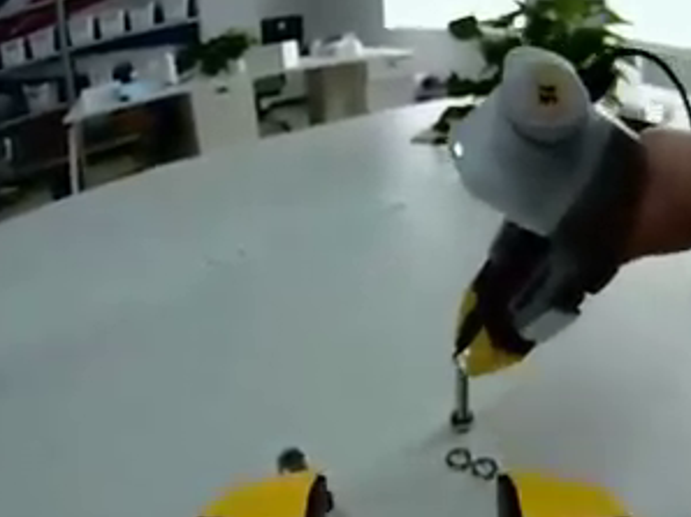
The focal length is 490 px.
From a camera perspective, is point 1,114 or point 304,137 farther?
point 1,114

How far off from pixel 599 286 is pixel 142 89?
3.371m

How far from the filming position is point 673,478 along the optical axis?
0.268 m

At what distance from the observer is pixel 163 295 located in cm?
58.5

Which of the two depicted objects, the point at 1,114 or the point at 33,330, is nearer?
the point at 33,330

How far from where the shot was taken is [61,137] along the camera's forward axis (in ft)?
15.308

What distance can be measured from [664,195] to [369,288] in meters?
0.377

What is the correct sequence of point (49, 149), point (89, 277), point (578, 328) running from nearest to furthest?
point (578, 328), point (89, 277), point (49, 149)

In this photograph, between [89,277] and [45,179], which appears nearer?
[89,277]

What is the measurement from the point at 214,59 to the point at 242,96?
510 millimetres

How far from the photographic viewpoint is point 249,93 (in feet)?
10.025

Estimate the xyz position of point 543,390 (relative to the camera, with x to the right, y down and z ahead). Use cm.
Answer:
(16.3, 11.1, 37.4)

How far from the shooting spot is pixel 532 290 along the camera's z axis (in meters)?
0.252

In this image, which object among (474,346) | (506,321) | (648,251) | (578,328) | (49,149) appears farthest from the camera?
(49,149)

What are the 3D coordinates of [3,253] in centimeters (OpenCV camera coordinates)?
(-67.4, -0.9, 79.3)

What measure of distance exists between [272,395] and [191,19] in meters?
5.639

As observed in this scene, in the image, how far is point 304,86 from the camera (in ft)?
15.035

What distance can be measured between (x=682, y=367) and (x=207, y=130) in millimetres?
3071

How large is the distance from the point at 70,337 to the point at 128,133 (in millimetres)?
4707

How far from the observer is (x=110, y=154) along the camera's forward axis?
177.83 inches

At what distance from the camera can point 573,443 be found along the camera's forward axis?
0.319 meters

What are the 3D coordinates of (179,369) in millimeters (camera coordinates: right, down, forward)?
(-164, 108, 455)

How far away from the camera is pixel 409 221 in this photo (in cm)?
70.2
